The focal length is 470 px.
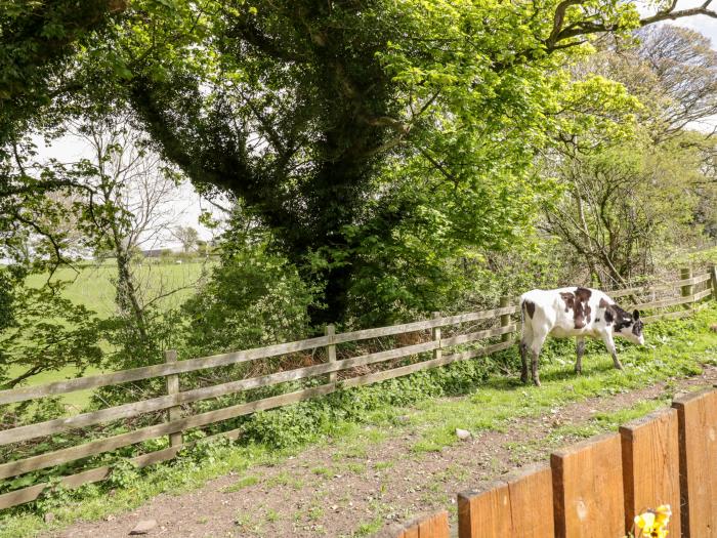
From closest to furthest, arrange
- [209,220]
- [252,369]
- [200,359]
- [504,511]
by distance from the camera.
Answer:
[504,511], [200,359], [252,369], [209,220]

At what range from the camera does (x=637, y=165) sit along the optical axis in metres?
13.2

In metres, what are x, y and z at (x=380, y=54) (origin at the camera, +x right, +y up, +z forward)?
(0.44, 4.25, 9.38)

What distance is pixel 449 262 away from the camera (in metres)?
13.0

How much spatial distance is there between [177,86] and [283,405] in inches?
313

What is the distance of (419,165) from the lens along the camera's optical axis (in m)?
12.1

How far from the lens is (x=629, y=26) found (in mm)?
11445

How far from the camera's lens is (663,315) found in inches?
468

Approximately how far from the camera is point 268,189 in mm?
11156

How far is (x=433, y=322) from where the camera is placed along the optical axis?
31.0ft

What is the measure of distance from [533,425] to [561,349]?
4.80m

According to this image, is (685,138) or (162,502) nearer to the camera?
(162,502)

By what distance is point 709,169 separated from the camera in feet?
79.7

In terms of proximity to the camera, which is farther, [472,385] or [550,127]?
[550,127]

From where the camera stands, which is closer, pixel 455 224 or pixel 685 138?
pixel 455 224

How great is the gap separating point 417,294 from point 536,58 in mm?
6525

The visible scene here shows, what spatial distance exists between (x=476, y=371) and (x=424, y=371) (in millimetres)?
1274

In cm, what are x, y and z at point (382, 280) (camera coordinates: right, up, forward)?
(55, -26, 1083)

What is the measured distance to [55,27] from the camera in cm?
657

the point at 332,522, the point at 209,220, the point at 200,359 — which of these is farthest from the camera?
the point at 209,220

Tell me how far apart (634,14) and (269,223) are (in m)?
9.94

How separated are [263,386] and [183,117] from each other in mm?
6927

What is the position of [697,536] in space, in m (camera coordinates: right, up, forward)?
(1.19, -0.94, 1.66)
